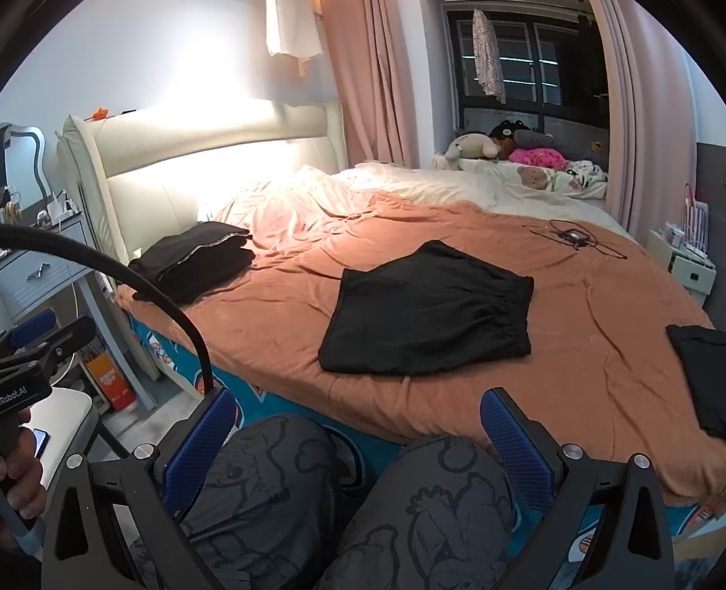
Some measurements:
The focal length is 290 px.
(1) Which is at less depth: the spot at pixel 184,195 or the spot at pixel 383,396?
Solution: spot at pixel 383,396
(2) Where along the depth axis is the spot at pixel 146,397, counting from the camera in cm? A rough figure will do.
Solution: 81
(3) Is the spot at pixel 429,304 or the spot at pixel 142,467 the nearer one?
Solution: spot at pixel 142,467
